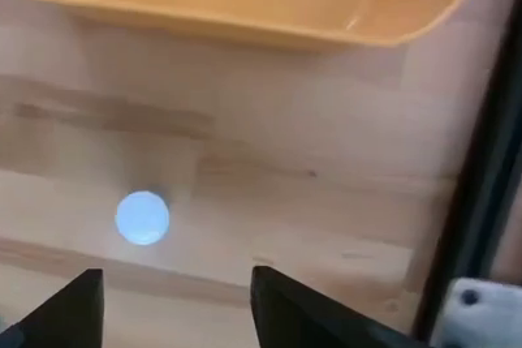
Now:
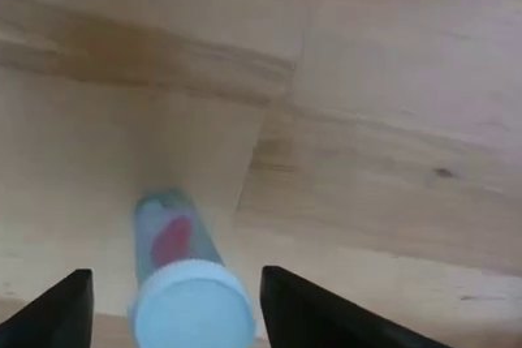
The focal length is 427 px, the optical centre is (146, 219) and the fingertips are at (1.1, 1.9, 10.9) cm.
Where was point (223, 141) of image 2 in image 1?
[180, 158]
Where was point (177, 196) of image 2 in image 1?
[158, 188]
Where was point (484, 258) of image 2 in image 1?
[353, 229]
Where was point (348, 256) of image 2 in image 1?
[266, 226]
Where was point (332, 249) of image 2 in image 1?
[255, 221]
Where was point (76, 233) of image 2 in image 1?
[105, 211]
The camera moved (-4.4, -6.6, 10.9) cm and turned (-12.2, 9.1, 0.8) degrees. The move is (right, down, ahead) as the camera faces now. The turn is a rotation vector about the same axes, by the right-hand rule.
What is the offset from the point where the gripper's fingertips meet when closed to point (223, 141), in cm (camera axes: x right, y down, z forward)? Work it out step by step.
Match in image 1: (180, 158)
Lens distortion: small
Corrected for the turn = (180, 158) rotated by (12.2, -9.1, -0.8) degrees = (110, 61)
Parallax in x = 110 - 223 = -113 px
Pixels from centre = 110 - 146 = -36 px
Depth = (focal length × move right - pixels from centre × move ahead) / parallax = (427 × (-4.4) - (-36) × 10.9) / (-113) = (-1878.8 - (-392.4)) / (-113) = -1486.4 / (-113) = 13.2 cm
Right of the camera = (x - centre x) × depth / focal length = (223 - 146) × 13.2 / 427 = 2.4 cm
Down from the camera = (y - centre y) × depth / focal length = (141 - 219) × 13.2 / 427 = -2.4 cm
Offset = (right, down, depth) - fingertips = (2.4, -2.4, 13.2) - (1.1, 1.9, 10.9) = (1.3, -4.3, 2.3) cm
Is that point where the fingertips would close? no
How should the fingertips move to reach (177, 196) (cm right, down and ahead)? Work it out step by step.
Match in image 1: (158, 188)
Lens distortion: small
Corrected for the turn = (158, 188) rotated by (12.2, -9.1, -0.8) degrees = (88, 93)
Parallax in y = 93 - 196 = -103 px
Pixels from centre = 93 - 219 = -126 px
Depth = (focal length × move down - pixels from centre × move ahead) / parallax = (427 × (-6.6) - (-126) × 10.9) / (-103) = (-2818.2 - (-1373.4)) / (-103) = -1444.8 / (-103) = 14.0 cm
Right of the camera = (x - centre x) × depth / focal length = (177 - 146) × 14.0 / 427 = 1.0 cm
Down from the camera = (y - centre y) × depth / focal length = (196 - 219) × 14.0 / 427 = -0.8 cm
Offset = (right, down, depth) - fingertips = (1.0, -0.8, 14.0) - (1.1, 1.9, 10.9) = (-0.1, -2.7, 3.1) cm
Is that point where the fingertips would close? no
